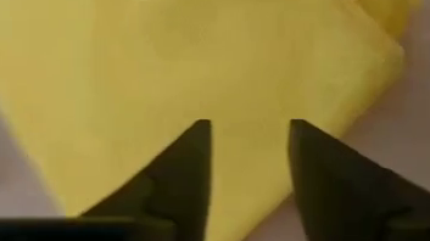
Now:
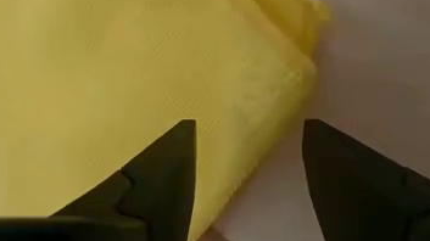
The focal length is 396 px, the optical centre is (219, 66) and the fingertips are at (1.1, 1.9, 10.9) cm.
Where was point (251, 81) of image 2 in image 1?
[340, 65]
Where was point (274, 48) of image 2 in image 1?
[362, 32]
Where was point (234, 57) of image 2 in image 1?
[325, 43]
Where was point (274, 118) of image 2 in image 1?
[364, 94]
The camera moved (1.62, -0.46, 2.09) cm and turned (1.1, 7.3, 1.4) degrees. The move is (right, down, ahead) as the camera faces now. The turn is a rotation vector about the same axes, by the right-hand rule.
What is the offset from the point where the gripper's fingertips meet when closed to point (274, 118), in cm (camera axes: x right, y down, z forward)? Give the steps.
In image 1: (364, 94)
Lens distortion: small
Without the rotation = (364, 94) rotated by (-1.1, -7.3, -1.4) degrees = (310, 98)
Disparity in x = 310 - 274 = 36 px
Pixels from centre = 310 - 219 = 91 px
Depth = (focal length * move right - pixels from centre * move ahead) / disparity = (396 * 1.62 - 91 * 2.09) / 36 = (641.52 - 190.19) / 36 = 451.33 / 36 = 12.5 cm
Right of the camera = (x - centre x) * depth / focal length = (274 - 219) * 12.5 / 396 = 1.7 cm
Down from the camera = (y - centre y) * depth / focal length = (118 - 66) * 12.5 / 396 = 1.6 cm
From the fingertips = (right, down, depth) - fingertips = (1.7, 1.6, 12.5) - (1.1, 1.9, 10.9) = (0.6, -0.3, 1.6) cm
Is that point where the fingertips would close? no
